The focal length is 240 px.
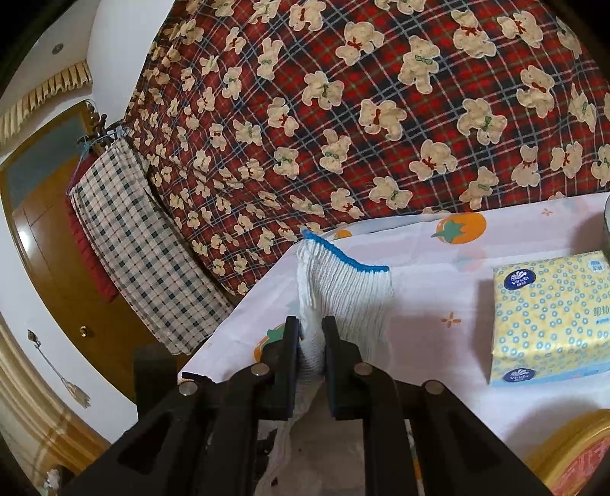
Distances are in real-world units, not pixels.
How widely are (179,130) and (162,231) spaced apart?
44.4 centimetres

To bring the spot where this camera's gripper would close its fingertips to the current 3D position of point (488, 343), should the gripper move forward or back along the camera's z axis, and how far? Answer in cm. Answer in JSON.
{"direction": "forward", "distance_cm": 2.4}

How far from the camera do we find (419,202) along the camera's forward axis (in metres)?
0.352

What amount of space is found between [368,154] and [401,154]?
5.3 centimetres

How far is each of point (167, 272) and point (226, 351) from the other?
651 millimetres

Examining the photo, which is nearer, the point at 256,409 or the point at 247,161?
the point at 256,409

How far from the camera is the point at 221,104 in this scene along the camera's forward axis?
391 mm

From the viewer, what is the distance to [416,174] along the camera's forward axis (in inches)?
12.45

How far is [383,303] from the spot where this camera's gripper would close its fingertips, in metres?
0.051

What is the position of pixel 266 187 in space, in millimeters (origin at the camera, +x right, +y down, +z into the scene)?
(-94, -170, 507)

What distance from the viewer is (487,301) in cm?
18.7

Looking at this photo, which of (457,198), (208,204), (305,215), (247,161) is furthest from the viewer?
(208,204)

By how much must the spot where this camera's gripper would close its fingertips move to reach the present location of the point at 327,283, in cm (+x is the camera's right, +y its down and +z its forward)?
(1.0, -2.5, 0.7)

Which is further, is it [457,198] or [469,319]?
[457,198]

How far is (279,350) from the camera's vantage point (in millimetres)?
90

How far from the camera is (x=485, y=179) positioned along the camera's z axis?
258mm

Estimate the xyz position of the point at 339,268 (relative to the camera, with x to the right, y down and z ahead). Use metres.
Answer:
(0.020, 0.003, 0.142)

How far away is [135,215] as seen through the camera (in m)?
0.751

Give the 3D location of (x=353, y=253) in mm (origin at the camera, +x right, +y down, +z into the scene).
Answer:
(84, -18, 426)

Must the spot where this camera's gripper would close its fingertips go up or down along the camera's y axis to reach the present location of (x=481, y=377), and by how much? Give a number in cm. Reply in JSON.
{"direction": "down", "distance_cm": 5.6}

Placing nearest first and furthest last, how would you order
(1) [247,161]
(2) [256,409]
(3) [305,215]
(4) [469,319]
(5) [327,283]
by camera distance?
(2) [256,409], (5) [327,283], (4) [469,319], (1) [247,161], (3) [305,215]

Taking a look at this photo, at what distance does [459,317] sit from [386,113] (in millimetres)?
279

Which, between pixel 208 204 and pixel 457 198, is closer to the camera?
pixel 457 198

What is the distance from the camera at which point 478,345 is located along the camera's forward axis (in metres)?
0.159

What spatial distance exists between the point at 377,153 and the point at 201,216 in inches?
26.80

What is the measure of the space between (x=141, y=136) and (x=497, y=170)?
105.4 centimetres

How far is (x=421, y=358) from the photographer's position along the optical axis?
0.618ft
